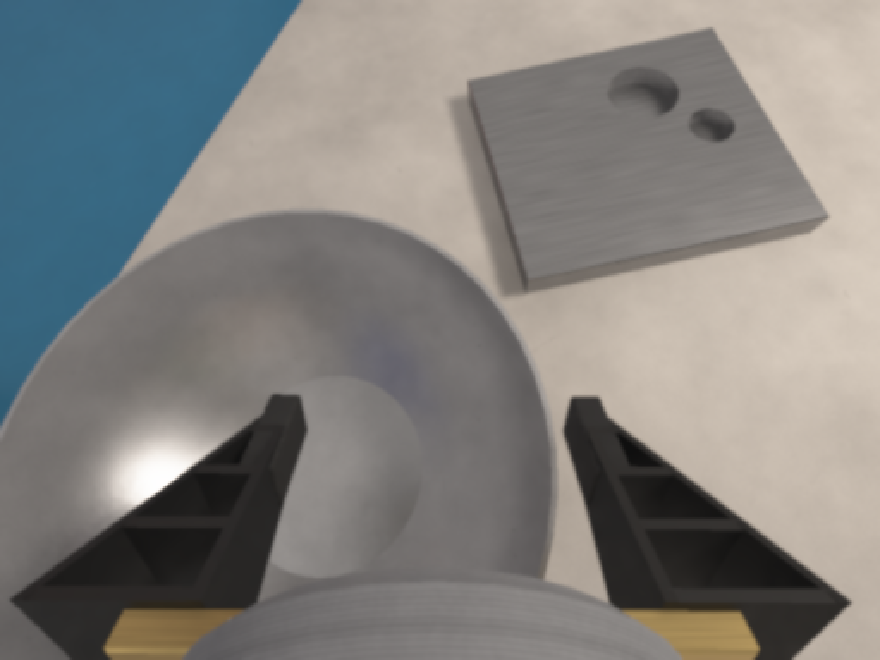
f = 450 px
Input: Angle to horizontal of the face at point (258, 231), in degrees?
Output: Roughly 84 deg
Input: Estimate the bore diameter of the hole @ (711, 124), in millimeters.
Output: Roughly 23 millimetres
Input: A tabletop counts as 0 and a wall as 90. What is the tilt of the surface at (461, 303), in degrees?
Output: Roughly 72 deg
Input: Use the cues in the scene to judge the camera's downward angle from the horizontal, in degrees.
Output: Roughly 69 deg
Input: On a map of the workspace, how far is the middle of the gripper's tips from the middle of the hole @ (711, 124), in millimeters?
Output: Roughly 214 millimetres
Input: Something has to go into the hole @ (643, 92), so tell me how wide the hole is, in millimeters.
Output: Roughly 38 millimetres
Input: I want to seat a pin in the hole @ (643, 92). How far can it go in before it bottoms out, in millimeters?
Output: Roughly 11 millimetres
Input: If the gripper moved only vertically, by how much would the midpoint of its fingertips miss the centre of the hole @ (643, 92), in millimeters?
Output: Roughly 217 millimetres
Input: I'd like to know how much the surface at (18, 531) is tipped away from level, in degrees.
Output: Roughly 78 deg
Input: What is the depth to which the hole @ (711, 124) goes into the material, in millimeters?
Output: Roughly 9 millimetres
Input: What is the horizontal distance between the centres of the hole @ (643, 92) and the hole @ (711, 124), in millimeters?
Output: Roughly 40 millimetres
